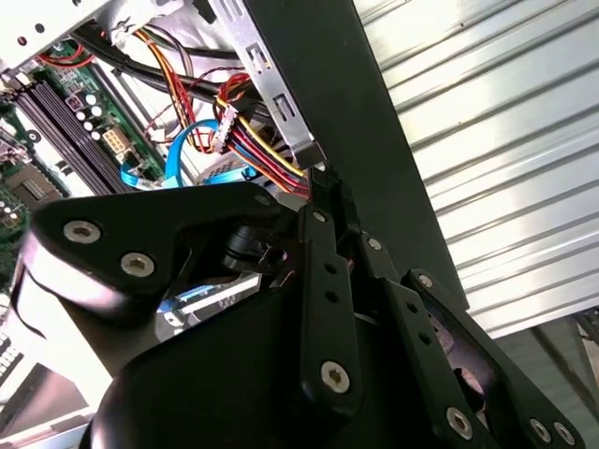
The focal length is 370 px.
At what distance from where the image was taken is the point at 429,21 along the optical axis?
0.29m

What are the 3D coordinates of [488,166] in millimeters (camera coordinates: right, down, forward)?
(183, -55, 355)

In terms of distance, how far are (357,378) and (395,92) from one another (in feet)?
0.98

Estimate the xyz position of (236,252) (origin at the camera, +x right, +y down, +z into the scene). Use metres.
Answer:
(-0.019, 0.009, 0.112)

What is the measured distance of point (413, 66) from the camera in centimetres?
30.8

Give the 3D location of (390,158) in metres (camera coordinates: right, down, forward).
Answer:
(0.041, -0.029, 0.166)

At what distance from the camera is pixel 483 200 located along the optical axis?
1.227 ft

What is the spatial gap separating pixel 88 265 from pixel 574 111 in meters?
0.40

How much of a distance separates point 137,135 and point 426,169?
267 mm

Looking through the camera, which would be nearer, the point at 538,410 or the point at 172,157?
the point at 538,410

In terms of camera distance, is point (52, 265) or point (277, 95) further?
point (277, 95)

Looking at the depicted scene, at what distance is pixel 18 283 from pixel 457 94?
33.7 centimetres

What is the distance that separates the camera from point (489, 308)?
446mm

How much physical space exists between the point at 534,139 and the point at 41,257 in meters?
0.39

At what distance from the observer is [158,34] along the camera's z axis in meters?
0.27

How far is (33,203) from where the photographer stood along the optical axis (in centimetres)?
34.8

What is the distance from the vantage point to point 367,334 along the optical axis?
0.288ft

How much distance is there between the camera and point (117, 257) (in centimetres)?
7.2

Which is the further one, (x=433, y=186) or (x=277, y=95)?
(x=433, y=186)

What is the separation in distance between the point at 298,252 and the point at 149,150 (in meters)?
0.28

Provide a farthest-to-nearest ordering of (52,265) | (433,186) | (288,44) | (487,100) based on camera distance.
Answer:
(433,186), (487,100), (288,44), (52,265)

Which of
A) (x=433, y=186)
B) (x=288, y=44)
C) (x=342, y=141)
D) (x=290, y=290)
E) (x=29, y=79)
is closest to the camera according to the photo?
(x=290, y=290)

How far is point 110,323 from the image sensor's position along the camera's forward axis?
2.85 inches
